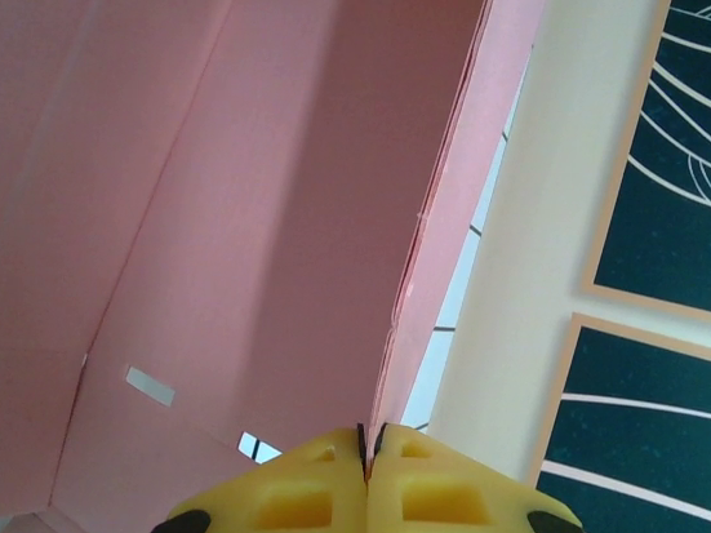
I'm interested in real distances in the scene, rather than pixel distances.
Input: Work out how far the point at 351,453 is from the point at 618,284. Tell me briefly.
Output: Somewhere around 0.490 metres.
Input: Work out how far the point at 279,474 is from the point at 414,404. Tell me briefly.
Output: Somewhere around 0.409 metres.
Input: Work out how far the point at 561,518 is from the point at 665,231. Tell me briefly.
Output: Somewhere around 0.507 metres.
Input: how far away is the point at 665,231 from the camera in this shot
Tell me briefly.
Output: Estimated at 0.484 metres.
